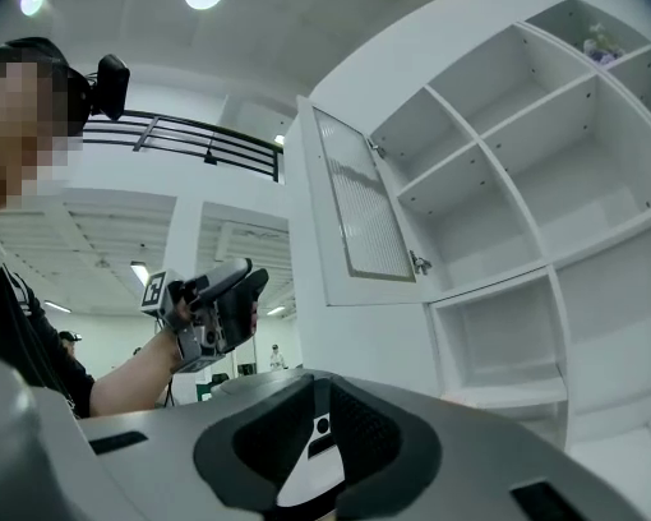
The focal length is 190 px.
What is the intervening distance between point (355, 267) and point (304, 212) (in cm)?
142.4

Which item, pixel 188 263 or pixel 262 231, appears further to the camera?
pixel 262 231

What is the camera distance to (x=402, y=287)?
40.9 cm

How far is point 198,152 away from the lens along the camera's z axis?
186.7 cm

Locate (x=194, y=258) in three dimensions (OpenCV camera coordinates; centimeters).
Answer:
(-98.3, -2.9, 128.1)

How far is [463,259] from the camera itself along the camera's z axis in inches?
23.52

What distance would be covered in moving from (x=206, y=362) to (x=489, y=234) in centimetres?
81.4

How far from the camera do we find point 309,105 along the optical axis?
54.3 cm

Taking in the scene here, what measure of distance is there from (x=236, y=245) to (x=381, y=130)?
2.500 meters

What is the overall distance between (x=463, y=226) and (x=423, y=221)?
150mm

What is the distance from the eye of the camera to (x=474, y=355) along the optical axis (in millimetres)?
515

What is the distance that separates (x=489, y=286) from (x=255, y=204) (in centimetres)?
187.4

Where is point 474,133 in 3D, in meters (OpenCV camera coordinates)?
(0.385, -0.337, 0.386)

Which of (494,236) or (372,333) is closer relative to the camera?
(494,236)

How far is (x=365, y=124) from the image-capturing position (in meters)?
1.135

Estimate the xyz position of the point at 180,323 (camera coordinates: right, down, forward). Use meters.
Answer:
(-0.194, 0.081, 0.211)

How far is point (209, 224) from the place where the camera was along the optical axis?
6.866 ft

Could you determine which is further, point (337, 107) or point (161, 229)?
point (161, 229)

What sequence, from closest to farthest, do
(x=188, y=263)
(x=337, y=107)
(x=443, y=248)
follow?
1. (x=443, y=248)
2. (x=188, y=263)
3. (x=337, y=107)

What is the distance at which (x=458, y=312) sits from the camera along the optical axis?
56.5 centimetres

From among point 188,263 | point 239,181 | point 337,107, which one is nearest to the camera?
point 188,263

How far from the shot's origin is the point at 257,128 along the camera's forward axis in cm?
365.2

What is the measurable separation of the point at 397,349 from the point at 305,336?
0.838 metres
